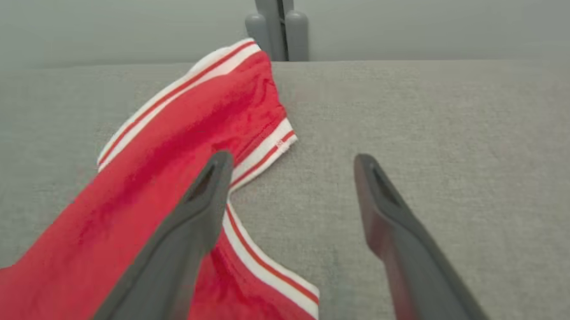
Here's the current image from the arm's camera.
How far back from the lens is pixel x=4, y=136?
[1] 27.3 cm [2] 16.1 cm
[1]
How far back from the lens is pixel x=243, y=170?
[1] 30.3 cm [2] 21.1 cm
[2]
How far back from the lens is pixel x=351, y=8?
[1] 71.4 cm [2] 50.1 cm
[2]
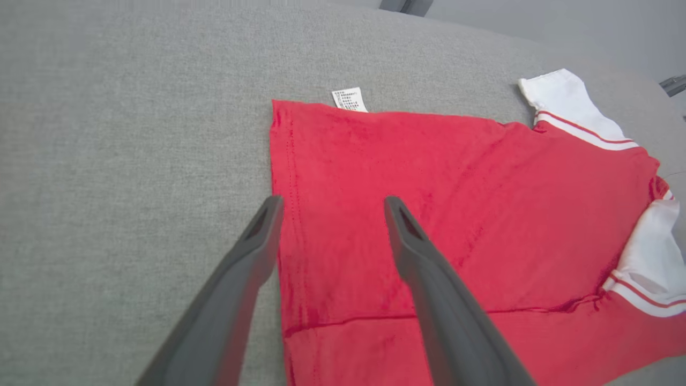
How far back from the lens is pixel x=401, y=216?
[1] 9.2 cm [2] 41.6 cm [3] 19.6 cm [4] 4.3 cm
[1]
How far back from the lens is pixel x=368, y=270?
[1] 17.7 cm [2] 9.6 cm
[1]
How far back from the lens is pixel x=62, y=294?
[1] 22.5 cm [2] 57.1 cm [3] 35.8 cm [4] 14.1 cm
[4]
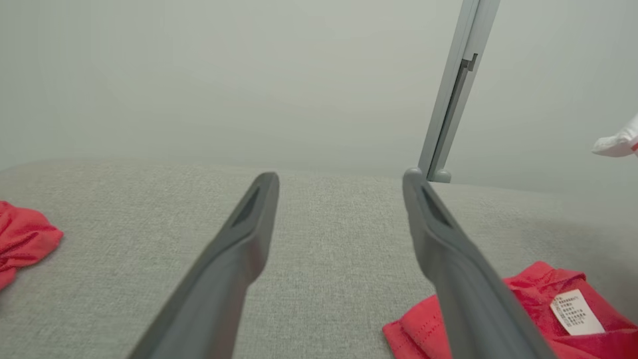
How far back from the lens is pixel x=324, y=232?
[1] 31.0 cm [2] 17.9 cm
[1]
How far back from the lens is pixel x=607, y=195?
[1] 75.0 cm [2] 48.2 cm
[1]
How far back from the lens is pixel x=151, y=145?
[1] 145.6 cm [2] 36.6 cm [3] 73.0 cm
[3]
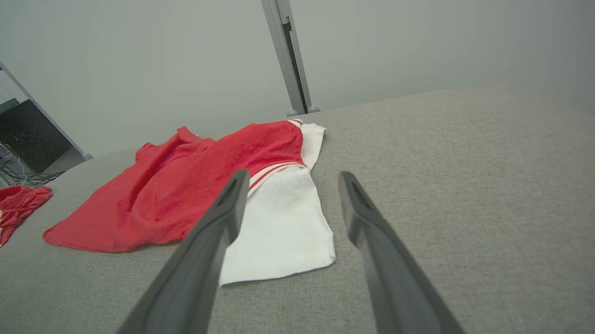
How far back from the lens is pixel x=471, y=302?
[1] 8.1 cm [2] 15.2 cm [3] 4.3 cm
[2]
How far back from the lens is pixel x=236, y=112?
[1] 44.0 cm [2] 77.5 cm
[2]
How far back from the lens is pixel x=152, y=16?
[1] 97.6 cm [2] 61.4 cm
[2]
